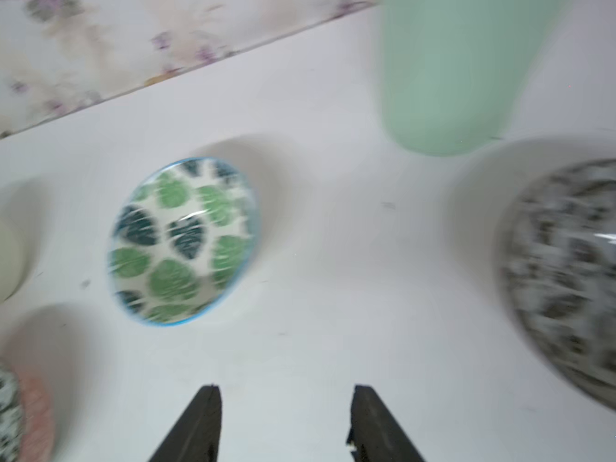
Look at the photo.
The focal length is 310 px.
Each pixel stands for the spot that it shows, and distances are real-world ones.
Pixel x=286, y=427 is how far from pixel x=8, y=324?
Close to 30.9 centimetres.

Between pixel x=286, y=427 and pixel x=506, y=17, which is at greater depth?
Pixel x=286, y=427, I'd say.

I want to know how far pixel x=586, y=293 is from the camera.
It's roughly 20.2 centimetres from the lens.

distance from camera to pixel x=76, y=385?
Somewhere near 25.6 centimetres.

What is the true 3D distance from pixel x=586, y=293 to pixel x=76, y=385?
They're about 38.4 centimetres apart.

